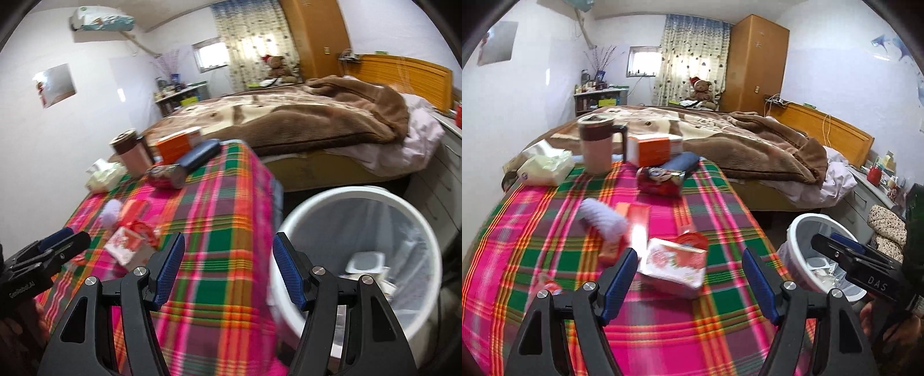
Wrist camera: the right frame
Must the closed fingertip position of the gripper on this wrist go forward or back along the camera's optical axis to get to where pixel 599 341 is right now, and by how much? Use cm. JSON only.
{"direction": "back", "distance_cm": 8.9}

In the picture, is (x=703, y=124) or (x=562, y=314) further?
(x=703, y=124)

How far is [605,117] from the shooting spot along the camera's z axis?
331 millimetres

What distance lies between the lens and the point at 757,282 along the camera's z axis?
0.283 ft

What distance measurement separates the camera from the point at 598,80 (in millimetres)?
1902

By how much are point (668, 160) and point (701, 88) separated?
238.3 cm

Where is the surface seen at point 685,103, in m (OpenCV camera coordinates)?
(-0.077, -1.385, 2.208)

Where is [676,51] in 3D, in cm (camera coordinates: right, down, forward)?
(-20.2, -219.6, 187.9)

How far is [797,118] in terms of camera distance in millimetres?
1408

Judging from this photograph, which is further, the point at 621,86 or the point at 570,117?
the point at 621,86

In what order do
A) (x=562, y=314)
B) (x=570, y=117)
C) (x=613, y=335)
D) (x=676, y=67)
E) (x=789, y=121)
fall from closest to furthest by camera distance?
(x=562, y=314) → (x=613, y=335) → (x=789, y=121) → (x=570, y=117) → (x=676, y=67)

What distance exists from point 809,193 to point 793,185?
97 millimetres

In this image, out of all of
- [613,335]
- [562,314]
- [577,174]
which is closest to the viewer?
[562,314]

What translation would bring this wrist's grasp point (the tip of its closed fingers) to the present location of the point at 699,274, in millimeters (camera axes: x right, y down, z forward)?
(9, 44, 52)

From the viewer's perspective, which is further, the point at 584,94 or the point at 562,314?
the point at 584,94

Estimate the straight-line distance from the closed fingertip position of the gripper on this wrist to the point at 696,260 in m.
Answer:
0.07

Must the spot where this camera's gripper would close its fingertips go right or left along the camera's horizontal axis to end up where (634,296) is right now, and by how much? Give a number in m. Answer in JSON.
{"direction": "left", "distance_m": 0.067}

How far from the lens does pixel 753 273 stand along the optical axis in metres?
0.09

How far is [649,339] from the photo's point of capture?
0.461ft

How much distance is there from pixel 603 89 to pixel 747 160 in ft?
7.49

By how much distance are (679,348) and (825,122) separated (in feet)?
5.57

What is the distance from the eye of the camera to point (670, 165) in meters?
0.39

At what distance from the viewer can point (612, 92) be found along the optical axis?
1.93 metres

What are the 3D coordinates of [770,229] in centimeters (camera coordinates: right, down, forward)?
(50.9, 16.9, 104.8)

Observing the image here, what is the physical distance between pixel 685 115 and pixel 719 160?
938mm

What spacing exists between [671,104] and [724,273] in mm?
2526

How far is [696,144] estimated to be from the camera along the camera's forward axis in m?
0.69
